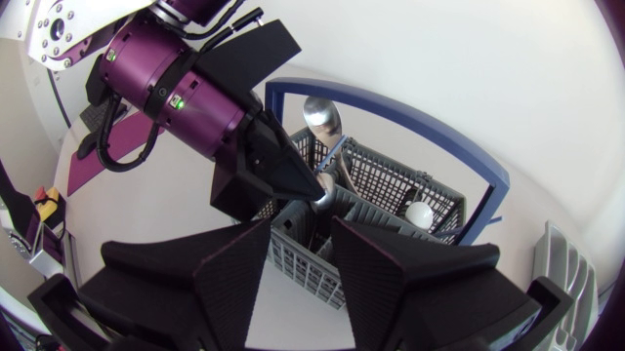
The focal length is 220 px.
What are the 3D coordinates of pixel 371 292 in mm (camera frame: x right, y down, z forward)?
(27, 51, 74)

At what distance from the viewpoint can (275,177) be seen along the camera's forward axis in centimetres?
16.5

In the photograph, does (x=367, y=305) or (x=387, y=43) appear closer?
(x=367, y=305)

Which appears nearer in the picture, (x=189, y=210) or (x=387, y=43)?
(x=189, y=210)

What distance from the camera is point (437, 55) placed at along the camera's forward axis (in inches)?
18.39

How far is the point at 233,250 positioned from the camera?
2.92 inches

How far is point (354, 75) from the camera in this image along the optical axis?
0.693 meters

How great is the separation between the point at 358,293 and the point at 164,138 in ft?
1.810

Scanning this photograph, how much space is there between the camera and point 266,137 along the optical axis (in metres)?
0.129

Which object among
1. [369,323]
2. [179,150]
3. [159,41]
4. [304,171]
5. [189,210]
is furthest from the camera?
[179,150]

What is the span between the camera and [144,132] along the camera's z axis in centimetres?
49.8

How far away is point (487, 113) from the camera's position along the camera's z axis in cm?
43.4

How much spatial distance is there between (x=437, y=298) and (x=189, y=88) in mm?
144

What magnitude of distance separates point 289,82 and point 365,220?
0.153 meters

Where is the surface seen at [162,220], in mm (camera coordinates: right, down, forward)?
(-234, 94, 307)

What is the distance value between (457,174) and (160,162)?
641mm

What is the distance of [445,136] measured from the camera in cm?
12.0

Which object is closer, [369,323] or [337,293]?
[369,323]

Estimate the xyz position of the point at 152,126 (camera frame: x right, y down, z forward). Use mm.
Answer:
(-113, -29, 138)

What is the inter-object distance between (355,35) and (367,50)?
0.062 m

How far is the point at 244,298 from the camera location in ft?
0.291

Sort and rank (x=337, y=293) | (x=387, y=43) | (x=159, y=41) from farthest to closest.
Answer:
(x=387, y=43), (x=337, y=293), (x=159, y=41)

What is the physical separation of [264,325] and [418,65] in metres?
0.674
